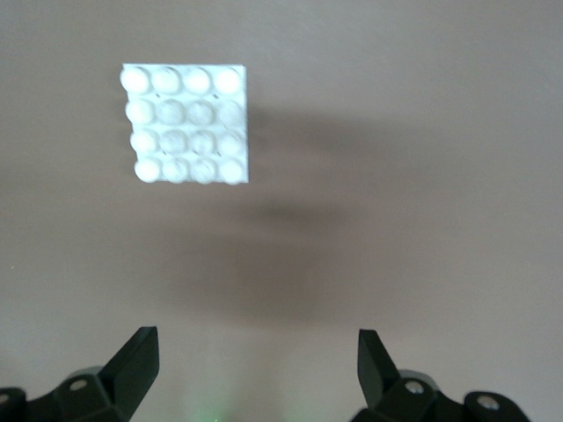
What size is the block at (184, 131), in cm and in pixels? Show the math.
Actual size ≈ 12.5 cm
Edges: (184, 64), (184, 181)
Size in pixels = 181 - 64 = 117 px
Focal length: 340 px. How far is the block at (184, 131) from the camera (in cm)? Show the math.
Depth = focal length * actual size / size in pixels = 340 * 12.5 / 117 = 36.3 cm
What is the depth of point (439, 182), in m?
0.403
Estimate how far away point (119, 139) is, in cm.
39.4
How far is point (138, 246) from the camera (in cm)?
44.6
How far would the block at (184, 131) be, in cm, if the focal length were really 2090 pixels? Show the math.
Depth = focal length * actual size / size in pixels = 2090 * 12.5 / 117 = 223.3 cm
